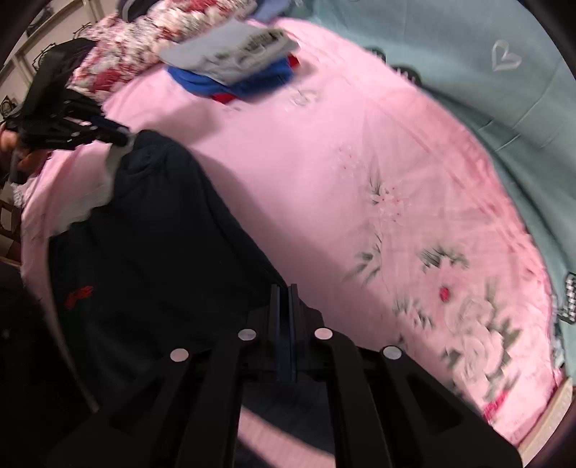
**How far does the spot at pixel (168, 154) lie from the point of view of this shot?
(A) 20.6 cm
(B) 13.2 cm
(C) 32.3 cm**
A

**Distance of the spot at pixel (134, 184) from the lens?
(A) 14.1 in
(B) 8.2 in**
B

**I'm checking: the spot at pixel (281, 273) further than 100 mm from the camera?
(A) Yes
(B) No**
A

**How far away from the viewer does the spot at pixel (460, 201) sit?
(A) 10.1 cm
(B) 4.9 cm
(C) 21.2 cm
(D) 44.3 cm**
C

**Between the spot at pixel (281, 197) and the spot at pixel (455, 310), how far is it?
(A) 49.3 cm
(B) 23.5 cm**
B

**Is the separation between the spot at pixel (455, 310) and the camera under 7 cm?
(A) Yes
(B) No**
B

